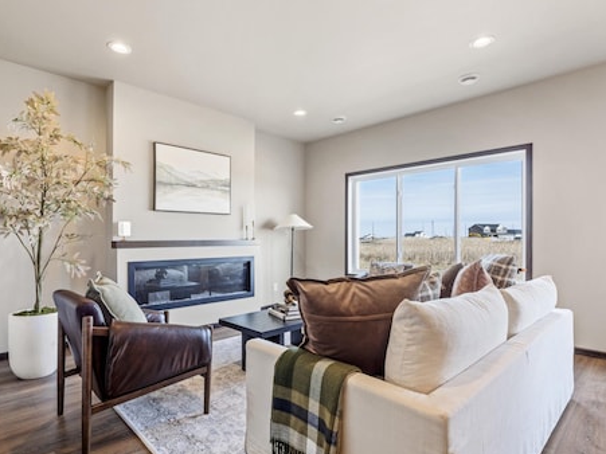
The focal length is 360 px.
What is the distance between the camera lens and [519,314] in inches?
72.4

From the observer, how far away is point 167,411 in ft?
6.97

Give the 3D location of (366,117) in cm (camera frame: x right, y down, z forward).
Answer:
(79, -142, 471)

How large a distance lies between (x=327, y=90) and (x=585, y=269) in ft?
9.76

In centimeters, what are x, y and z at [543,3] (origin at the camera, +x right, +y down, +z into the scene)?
(155, -145, 247)

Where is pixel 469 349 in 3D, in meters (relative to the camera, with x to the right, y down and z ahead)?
(0.60, 0.45, 1.35)

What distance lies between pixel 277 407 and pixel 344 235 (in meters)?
4.07

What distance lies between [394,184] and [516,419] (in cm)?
379

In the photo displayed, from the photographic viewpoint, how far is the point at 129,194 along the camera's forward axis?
11.4 feet

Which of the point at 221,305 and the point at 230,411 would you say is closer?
the point at 230,411

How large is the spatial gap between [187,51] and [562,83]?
3.47 metres

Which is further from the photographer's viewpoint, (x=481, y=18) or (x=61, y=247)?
(x=61, y=247)

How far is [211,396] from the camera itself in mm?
2349

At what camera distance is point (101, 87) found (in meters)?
3.55

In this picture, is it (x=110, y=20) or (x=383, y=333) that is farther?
(x=110, y=20)

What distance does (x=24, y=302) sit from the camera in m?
3.01

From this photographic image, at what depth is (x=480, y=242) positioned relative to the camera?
4.20m

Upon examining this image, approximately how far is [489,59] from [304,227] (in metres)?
2.87

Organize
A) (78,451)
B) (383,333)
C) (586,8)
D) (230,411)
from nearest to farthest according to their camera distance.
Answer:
(383,333) → (78,451) → (230,411) → (586,8)

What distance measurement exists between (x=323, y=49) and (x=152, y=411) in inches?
116

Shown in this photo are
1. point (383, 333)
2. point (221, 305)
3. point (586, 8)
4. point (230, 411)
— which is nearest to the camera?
point (383, 333)

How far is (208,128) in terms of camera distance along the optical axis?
420 centimetres

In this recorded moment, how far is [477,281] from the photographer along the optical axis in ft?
7.38
